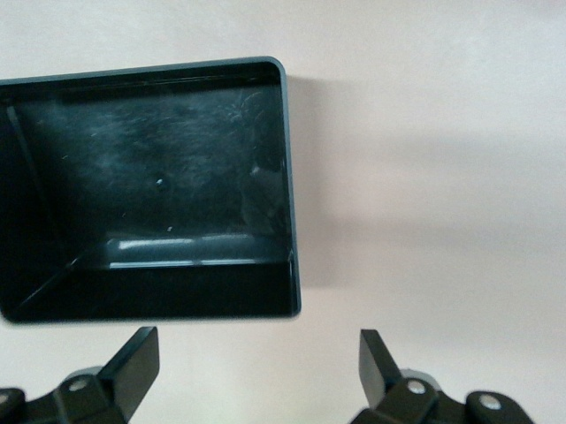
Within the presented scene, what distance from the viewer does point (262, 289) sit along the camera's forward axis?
394mm

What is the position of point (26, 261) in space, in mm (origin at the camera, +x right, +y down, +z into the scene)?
(-304, 57, 397)

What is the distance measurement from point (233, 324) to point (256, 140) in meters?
0.260

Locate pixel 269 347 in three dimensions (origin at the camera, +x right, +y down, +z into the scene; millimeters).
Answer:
(-23, 193, 490)

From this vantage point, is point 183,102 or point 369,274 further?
point 369,274

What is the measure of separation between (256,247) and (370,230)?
0.142m

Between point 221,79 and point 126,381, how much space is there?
311mm

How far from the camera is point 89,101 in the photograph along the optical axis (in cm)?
37.2

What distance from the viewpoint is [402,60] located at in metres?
0.345

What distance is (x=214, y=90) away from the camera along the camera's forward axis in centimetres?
36.3

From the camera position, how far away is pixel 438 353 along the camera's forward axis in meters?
0.479

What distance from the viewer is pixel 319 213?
1.346ft

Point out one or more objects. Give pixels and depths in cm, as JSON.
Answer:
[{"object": "box", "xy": [151, 185], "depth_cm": 40.8}]

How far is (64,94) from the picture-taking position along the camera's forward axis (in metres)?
0.370

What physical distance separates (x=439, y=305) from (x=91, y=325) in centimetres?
49.0

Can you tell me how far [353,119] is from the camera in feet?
1.209

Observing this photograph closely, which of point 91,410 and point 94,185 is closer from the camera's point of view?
point 91,410

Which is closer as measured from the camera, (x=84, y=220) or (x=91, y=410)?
(x=91, y=410)
